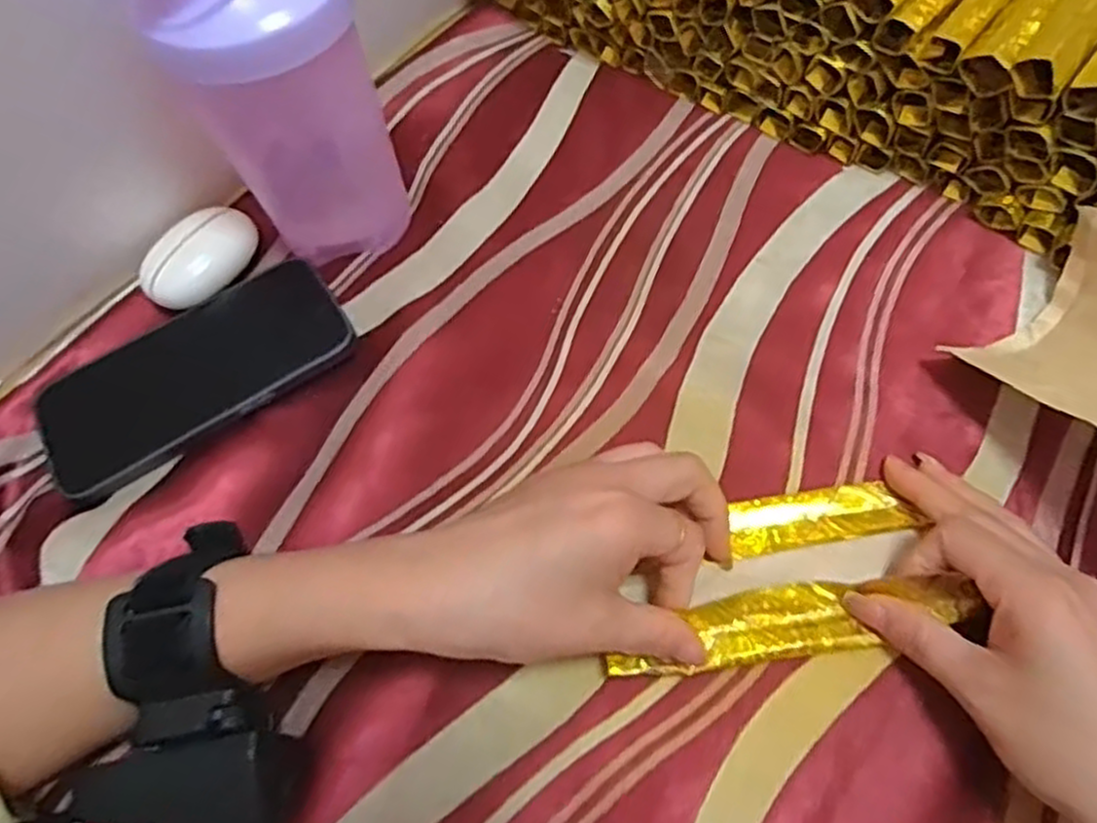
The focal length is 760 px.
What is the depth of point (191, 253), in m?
0.39
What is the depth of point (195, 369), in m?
0.37
